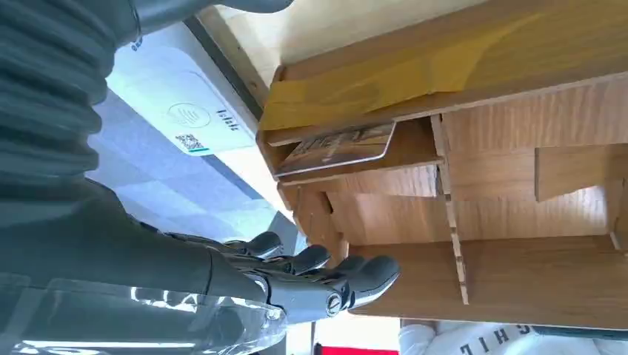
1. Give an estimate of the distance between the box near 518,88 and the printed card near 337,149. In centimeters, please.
~8.3 cm.
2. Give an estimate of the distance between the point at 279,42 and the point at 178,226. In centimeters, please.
~282.6 cm.
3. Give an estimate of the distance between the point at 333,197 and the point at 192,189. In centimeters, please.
~201.9 cm.
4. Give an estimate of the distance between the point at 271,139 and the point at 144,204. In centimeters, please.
~256.5 cm.
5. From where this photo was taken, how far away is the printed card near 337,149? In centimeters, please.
~15.1 cm.
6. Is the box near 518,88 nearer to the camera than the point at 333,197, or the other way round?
The box near 518,88.
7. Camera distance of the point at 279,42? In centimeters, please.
~21.0 cm.
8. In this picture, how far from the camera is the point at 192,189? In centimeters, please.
~210.5 cm.
